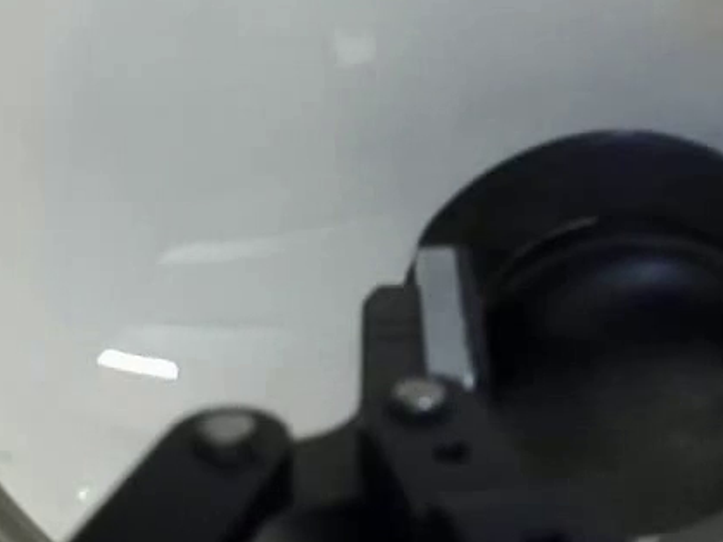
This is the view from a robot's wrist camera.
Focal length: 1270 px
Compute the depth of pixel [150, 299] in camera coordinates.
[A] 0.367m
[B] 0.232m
A
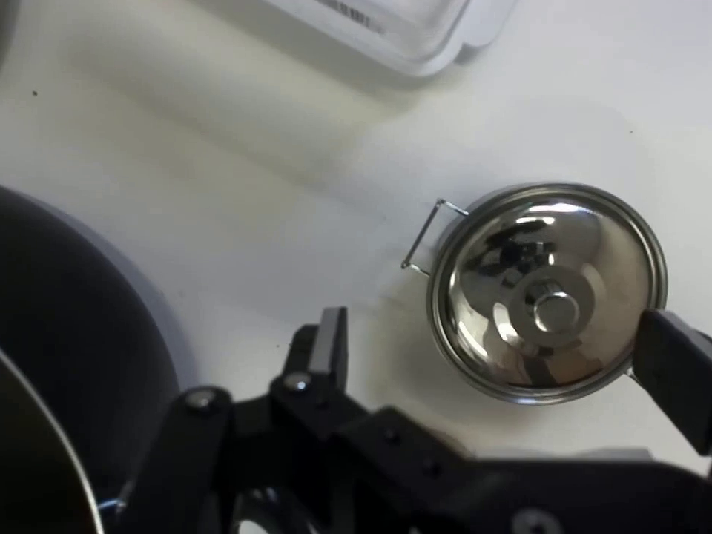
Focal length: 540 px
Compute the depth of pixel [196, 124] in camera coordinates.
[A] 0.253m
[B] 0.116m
A
